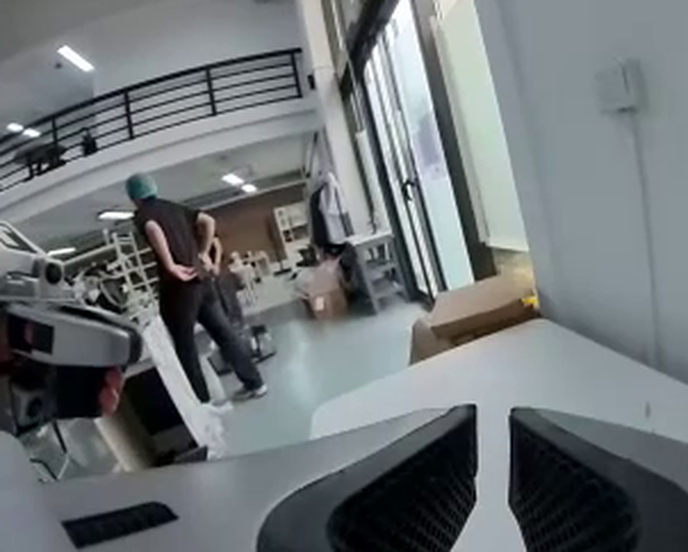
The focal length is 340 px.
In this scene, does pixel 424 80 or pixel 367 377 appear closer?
pixel 424 80

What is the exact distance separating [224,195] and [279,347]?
2.844 metres

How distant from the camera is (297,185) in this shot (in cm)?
534.0

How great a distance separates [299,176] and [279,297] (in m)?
1.808

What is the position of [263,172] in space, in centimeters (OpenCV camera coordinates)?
(-125.0, -149.8, 527.7)

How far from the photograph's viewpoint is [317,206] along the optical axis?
4196 millimetres

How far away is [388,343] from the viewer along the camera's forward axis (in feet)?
8.881

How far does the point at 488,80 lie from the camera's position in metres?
1.229

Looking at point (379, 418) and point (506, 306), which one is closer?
point (379, 418)

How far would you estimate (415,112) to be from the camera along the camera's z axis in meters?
2.076

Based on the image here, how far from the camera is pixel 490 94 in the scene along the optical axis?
1250mm

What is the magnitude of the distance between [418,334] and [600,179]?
2.538 ft

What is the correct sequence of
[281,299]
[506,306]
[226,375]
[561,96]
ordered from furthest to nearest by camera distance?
[281,299] > [226,375] > [506,306] > [561,96]

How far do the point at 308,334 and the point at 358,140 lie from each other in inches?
86.66

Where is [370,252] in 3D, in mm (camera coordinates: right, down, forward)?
(259, -242, 3607)

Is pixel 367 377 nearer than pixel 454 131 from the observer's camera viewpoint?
No

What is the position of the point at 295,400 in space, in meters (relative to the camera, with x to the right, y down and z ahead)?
(-0.355, 0.829, 2.420)

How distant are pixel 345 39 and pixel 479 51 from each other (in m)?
2.433

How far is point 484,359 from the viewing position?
694 mm

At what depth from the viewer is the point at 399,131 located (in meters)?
2.372

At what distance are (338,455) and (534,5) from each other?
0.827 m

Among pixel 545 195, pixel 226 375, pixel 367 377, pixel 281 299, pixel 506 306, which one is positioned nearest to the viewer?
pixel 545 195

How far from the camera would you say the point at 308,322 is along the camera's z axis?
3974 mm
